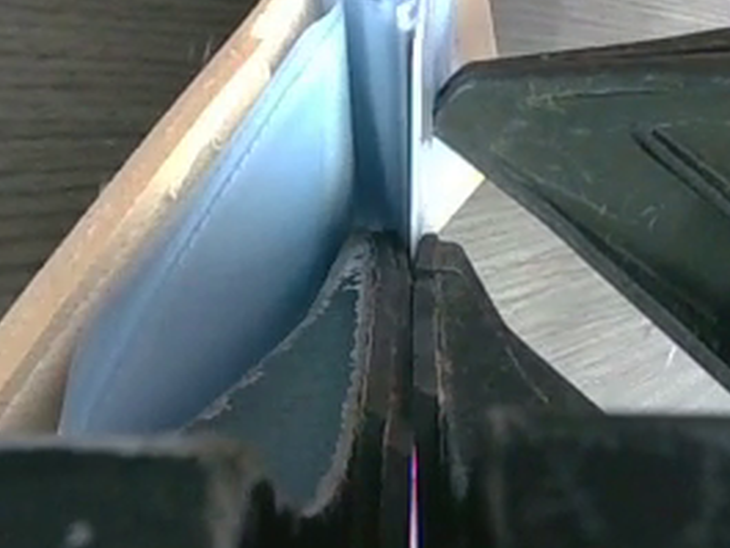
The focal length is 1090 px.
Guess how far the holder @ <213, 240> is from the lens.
12.8 cm
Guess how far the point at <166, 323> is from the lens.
12.7 cm
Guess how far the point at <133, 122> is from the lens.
15.4 cm
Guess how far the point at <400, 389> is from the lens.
9.4 cm
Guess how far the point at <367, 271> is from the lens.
12.9 cm
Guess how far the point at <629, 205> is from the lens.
19.0 cm
